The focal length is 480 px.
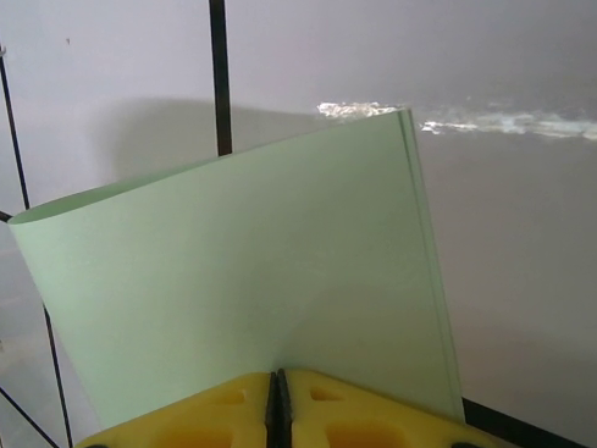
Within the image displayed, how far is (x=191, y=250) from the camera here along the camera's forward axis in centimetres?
8.8

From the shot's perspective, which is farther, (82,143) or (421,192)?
(82,143)

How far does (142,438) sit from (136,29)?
0.256 feet

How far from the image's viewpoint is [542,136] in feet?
0.184

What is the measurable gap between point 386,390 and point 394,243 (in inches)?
0.96

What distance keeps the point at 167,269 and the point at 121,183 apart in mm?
28

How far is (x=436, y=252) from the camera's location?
6.7cm

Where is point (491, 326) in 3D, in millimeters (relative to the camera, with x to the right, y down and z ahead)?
(25, 14, 65)

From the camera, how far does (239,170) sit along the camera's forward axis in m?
0.079

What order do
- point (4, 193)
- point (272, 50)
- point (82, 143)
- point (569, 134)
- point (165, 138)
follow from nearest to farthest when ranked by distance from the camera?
point (569, 134) → point (272, 50) → point (165, 138) → point (82, 143) → point (4, 193)

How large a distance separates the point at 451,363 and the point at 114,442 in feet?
0.156

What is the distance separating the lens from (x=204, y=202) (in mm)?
84

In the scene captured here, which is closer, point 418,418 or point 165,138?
point 418,418

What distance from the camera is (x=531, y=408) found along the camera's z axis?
6.5cm

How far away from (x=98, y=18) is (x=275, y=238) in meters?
0.069

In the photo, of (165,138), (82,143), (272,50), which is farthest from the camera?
(82,143)

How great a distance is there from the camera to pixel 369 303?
0.242 feet

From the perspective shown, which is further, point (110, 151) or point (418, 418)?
point (110, 151)

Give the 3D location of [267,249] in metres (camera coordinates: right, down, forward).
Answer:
(-0.005, 0.004, 0.080)

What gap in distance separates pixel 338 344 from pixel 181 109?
0.054 meters

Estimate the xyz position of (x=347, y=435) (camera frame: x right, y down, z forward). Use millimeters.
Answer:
(7, 31, 71)

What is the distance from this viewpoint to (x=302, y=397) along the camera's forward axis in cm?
7.7

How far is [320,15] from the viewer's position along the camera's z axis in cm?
7.0
